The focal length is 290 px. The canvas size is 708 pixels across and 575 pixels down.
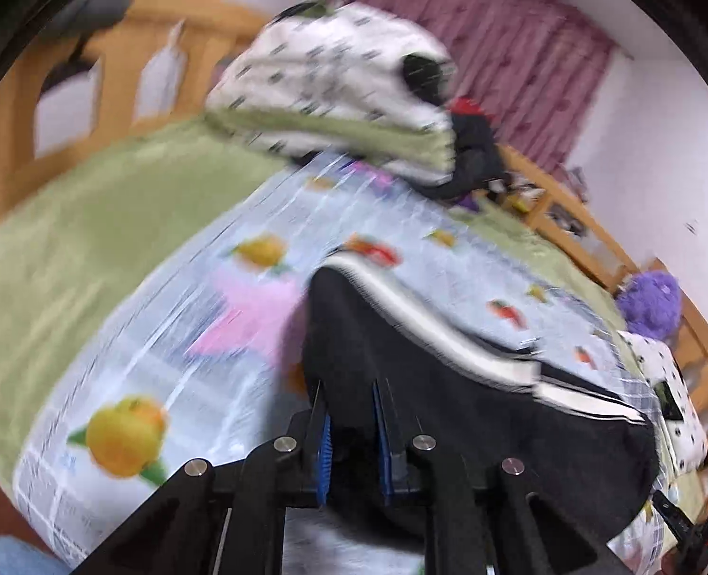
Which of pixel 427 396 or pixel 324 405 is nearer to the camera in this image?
pixel 324 405

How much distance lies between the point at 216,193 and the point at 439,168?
501 mm

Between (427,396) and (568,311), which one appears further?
(568,311)

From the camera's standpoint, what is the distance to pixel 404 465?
0.066 meters

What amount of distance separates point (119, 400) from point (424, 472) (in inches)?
7.47

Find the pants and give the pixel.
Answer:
[452, 387]

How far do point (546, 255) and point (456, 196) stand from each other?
0.478m

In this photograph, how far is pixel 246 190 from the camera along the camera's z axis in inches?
16.47

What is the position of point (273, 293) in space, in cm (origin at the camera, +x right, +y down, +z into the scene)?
(-7.7, 0.5, 27.4)

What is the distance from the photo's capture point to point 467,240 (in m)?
0.596

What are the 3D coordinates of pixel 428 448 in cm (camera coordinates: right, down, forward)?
(2.1, 4.4, 7.0)

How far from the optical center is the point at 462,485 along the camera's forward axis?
5.6cm

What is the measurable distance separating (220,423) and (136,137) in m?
0.629

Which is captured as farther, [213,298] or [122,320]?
[213,298]

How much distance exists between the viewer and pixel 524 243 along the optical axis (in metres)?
0.877

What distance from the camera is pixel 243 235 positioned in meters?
0.324

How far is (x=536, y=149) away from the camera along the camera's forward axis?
1.947 m

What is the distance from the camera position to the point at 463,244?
1.767ft
